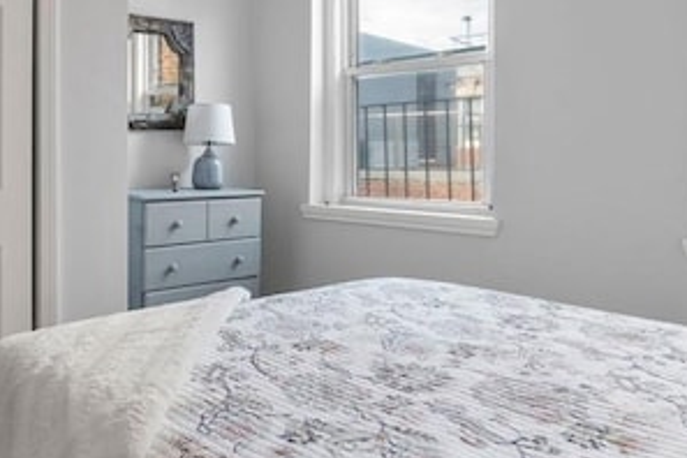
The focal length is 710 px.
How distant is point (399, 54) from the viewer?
385 centimetres

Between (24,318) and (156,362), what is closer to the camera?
(156,362)

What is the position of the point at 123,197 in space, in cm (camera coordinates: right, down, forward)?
(-84, -12, 262)

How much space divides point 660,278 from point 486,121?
990 mm

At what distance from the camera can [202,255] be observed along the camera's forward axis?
3.50m

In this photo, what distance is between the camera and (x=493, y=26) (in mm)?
3314

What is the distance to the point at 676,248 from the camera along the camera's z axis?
2882 mm

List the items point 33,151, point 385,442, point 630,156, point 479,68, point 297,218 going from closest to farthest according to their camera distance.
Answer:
1. point 385,442
2. point 33,151
3. point 630,156
4. point 479,68
5. point 297,218

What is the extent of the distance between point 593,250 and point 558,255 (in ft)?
0.46

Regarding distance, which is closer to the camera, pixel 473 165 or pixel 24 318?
pixel 24 318

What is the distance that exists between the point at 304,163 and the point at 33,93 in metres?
1.98

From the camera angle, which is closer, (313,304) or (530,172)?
(313,304)

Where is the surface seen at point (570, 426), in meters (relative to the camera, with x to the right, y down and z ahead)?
(0.33, 0.29, 1.21)

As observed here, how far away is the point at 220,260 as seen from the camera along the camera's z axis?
11.8 ft

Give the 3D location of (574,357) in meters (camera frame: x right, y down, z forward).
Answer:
(0.45, 0.25, 1.60)

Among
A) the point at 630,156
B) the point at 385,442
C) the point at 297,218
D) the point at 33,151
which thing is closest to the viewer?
the point at 385,442

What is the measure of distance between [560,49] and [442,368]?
6.69ft

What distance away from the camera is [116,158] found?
2565 millimetres

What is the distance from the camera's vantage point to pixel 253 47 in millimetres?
4250

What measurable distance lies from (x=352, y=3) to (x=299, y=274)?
1.57 metres

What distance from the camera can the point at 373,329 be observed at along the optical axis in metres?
1.73

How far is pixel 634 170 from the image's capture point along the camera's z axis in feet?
9.67

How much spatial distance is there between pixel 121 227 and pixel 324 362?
1447 millimetres
